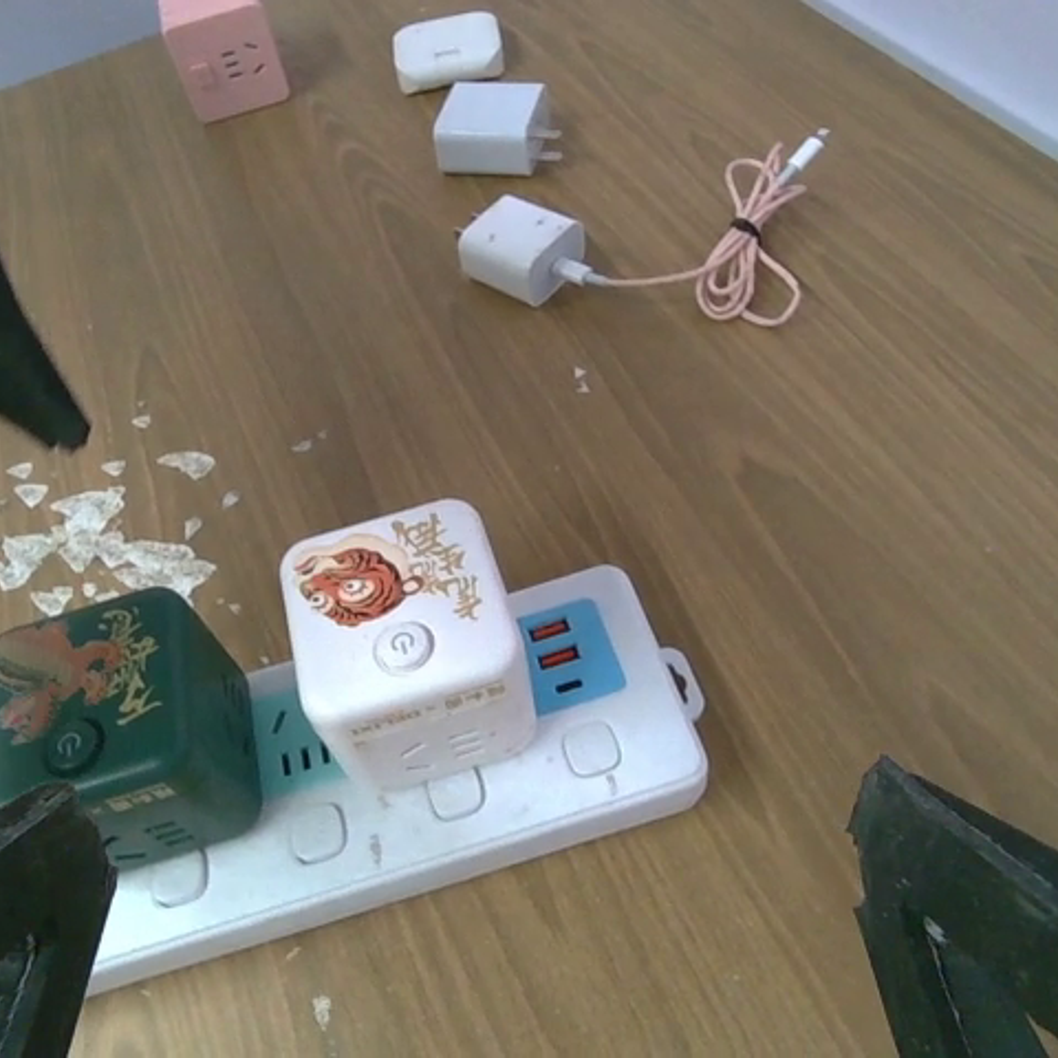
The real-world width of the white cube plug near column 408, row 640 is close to 2 in.
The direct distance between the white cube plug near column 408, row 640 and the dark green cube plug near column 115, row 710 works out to 3 in.
